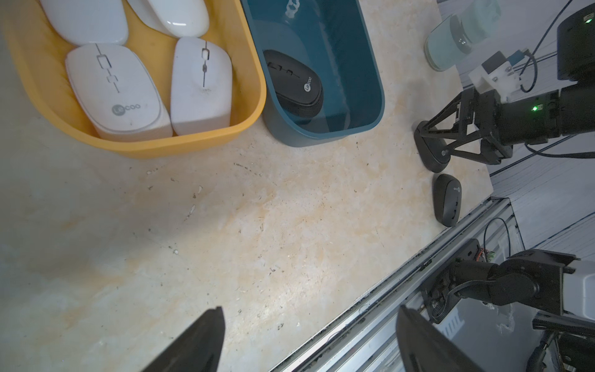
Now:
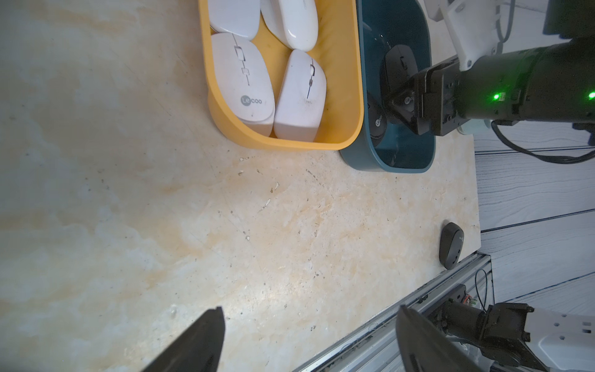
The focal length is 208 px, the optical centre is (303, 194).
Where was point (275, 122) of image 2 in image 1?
[173, 122]
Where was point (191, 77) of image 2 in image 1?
hidden
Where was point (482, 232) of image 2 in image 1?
[492, 175]
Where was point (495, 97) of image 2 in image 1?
moved
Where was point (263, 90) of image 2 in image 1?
[140, 93]
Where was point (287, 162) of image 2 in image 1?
[208, 161]
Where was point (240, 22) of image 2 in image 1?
[99, 29]
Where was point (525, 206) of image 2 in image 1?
hidden
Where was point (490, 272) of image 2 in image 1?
[512, 216]
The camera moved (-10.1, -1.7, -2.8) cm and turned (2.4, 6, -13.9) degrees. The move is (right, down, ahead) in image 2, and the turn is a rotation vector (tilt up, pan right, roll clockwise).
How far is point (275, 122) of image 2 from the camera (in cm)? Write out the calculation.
Match in image 1: (173, 122)
Lens distortion: small
Without the rotation = (173, 122) rotated by (-2.4, -6, 13.9) degrees = (165, 94)
Shift in x = 165 - 275 = -110 px
Pixels from centre = 165 - 303 = -138 px
Depth = (focal length · move right - pixels from centre · move ahead) / shift = (208 · (-10.1) - (-138) · (-2.8)) / (-110) = (-2100.8 - 386.4) / (-110) = -2487.2 / (-110) = 22.6 cm
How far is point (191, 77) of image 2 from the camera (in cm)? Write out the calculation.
Match in image 1: hidden, so can't triangulate
Estimated depth ≈ 19.6 cm
